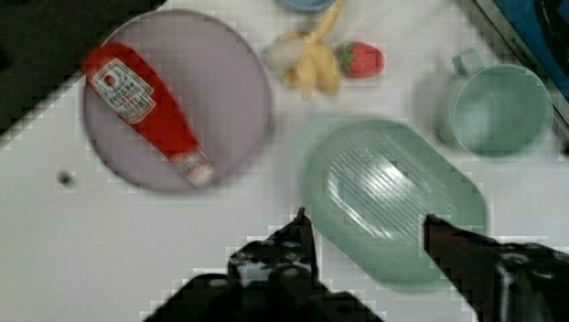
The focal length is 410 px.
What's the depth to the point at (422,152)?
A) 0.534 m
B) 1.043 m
A
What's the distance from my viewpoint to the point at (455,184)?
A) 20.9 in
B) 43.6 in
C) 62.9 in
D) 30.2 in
A
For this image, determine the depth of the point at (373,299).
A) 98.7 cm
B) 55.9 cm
B
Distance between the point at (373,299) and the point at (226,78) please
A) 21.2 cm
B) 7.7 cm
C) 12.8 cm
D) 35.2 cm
D
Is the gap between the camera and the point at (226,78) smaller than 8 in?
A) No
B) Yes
A
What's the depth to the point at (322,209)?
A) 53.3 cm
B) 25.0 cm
A
